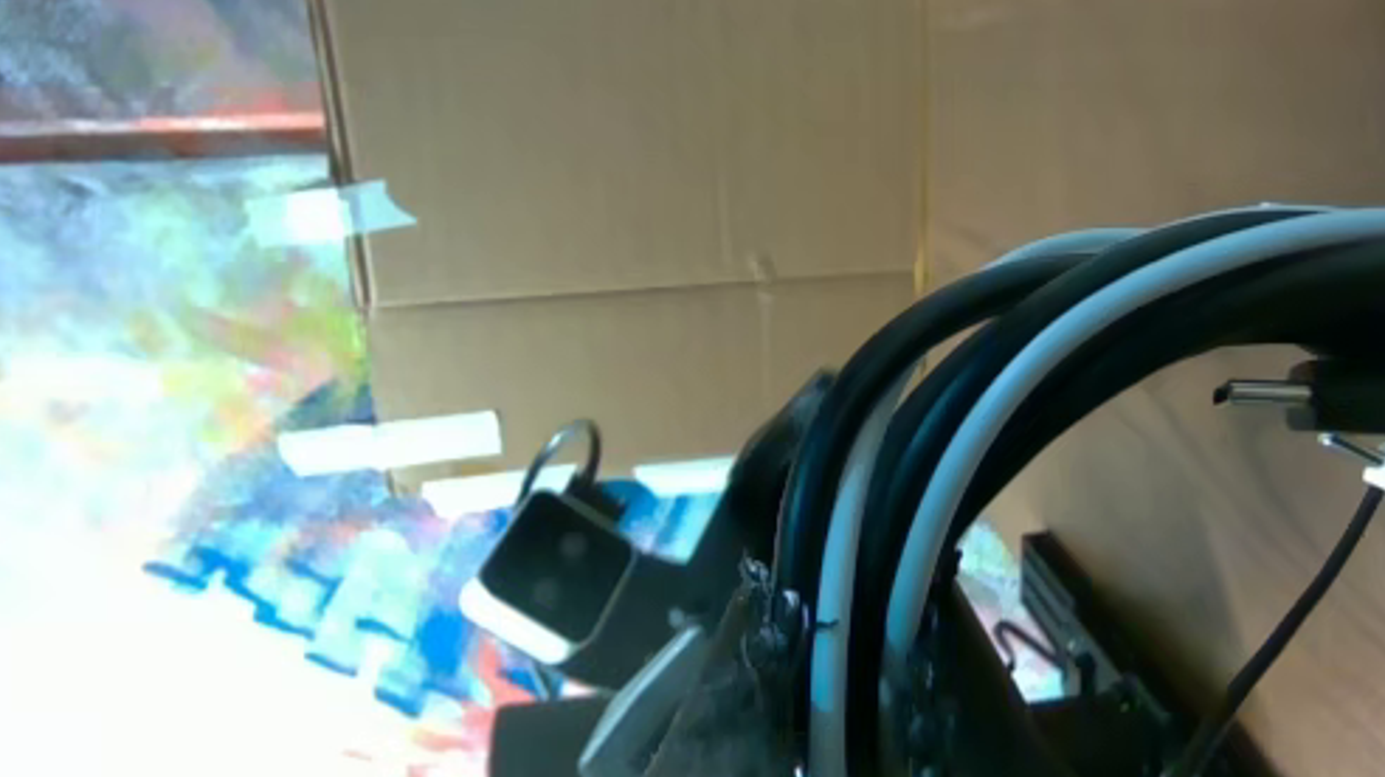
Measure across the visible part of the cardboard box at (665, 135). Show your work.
True size: about 59.1 cm
Endpoints: (338, 147), (920, 127)
Size in pixels = sqrt((920 - 338)^2 + (147 - 127)^2) = 582 px
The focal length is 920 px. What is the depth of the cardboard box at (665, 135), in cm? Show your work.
Depth = focal length * true size / size in pixels = 920 * 59.1 / 582 = 93.4 cm
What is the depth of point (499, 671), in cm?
106.6
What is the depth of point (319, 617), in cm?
101.5
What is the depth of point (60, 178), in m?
0.872
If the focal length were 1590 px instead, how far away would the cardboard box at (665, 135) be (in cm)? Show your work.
Depth = focal length * true size / size in pixels = 1590 * 59.1 / 582 = 161.5 cm
